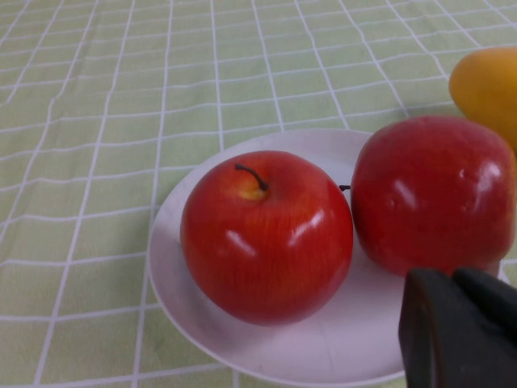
camera frame: the location of the apple near column 266, row 232 relative to the yellow mango near column 483, row 78, as left/right, up/down, forward/back distances?
A. right by 141mm, then down by 91mm, then back by 116mm B. right by 141mm, then up by 91mm, then back by 116mm C. left by 141mm, then up by 91mm, then back by 116mm D. left by 141mm, then down by 91mm, then back by 116mm
D
With the gripper camera view in mind, would the apple be wider than 140mm?
A. Yes B. No
B
So if the yellow mango near column 483, row 78 were to go to where the white plate near column 345, row 347 is, what's that move in the camera's left/right, up/down and forward/back?
A. left by 103mm, then up by 148mm, then back by 83mm B. right by 103mm, then up by 148mm, then back by 83mm C. left by 103mm, then down by 148mm, then back by 83mm D. right by 103mm, then down by 148mm, then back by 83mm
C
